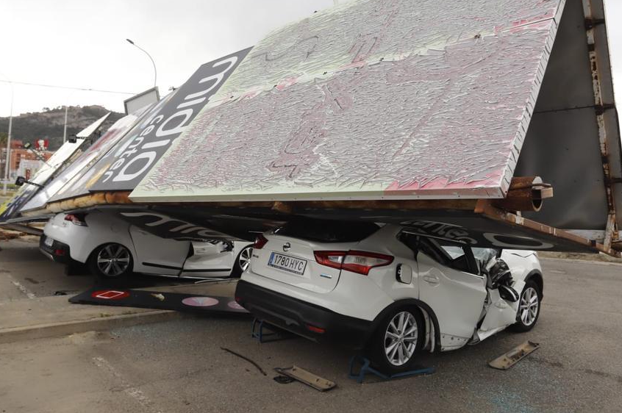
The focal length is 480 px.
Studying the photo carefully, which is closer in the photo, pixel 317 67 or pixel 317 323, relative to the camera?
pixel 317 323

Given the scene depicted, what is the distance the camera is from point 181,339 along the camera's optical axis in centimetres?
538

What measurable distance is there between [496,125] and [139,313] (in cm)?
477

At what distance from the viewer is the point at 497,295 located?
18.0 feet

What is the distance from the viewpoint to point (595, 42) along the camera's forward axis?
4223mm

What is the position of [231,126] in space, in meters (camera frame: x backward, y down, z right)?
(-5.33, -0.88, -0.87)

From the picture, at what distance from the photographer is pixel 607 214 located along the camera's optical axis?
5131mm

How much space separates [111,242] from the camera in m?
7.92

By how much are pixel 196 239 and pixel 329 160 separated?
209 inches

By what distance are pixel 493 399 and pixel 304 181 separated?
2467 mm

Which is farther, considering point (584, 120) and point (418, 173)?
point (584, 120)

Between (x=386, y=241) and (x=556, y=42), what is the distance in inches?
96.7

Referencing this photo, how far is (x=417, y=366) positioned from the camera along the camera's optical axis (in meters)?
4.81

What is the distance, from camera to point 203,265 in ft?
28.3

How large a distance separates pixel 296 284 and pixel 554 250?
2517mm

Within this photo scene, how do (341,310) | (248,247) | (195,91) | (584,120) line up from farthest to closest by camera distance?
(248,247) → (195,91) → (584,120) → (341,310)

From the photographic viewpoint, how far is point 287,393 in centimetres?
408

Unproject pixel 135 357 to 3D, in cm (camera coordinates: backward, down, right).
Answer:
(-478, 143, -167)

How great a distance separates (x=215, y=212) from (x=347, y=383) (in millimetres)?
2285

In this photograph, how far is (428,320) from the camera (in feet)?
15.0

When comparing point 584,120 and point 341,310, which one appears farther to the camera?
point 584,120

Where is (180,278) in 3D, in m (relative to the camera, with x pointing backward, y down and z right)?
(-8.65, 1.26, -2.28)

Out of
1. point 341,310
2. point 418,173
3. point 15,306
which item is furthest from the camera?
point 15,306
